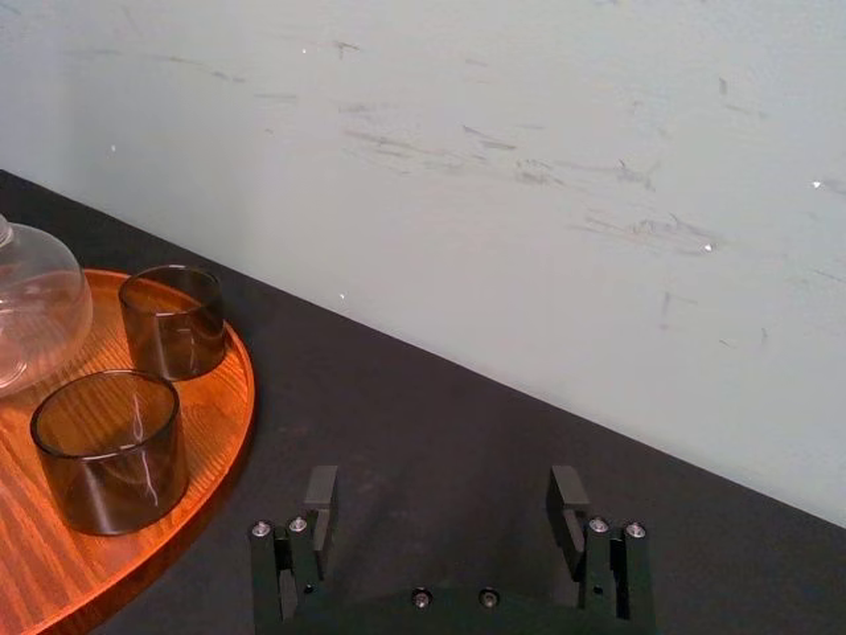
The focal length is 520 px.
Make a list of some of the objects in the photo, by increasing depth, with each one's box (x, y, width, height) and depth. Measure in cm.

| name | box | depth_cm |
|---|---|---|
| round wooden tray | [0, 270, 255, 364] | 24.5 |
| brown glass cup | [30, 370, 158, 164] | 30.0 |
| clear glass teapot | [0, 216, 93, 182] | 32.9 |
| brown glass cup | [119, 265, 107, 115] | 34.0 |

